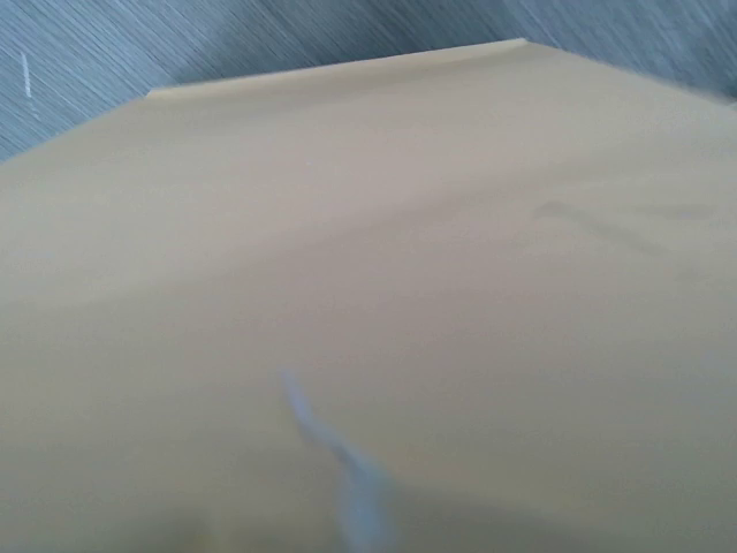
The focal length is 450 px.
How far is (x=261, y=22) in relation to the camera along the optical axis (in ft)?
0.841

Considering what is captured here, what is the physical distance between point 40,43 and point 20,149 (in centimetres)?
6.7

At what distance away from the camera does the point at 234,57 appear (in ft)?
0.864

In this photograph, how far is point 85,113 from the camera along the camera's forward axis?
0.902 ft

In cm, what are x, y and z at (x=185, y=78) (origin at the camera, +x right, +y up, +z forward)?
(-11.0, 11.8, 26.8)

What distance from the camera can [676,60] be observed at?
0.267 m

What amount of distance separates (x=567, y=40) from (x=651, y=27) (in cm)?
4.8

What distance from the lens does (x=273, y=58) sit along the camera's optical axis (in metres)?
0.264

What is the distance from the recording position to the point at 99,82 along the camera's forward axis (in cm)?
26.8

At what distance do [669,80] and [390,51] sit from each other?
0.171m

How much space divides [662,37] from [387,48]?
0.531 ft

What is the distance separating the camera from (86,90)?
0.885 feet

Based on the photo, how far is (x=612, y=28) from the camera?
0.852ft

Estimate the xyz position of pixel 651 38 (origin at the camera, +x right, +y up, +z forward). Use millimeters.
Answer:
(165, 139, 262)

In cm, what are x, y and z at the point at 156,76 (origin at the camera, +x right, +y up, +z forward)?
(-12.8, 11.9, 26.7)

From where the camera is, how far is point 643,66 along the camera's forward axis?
26.8 centimetres
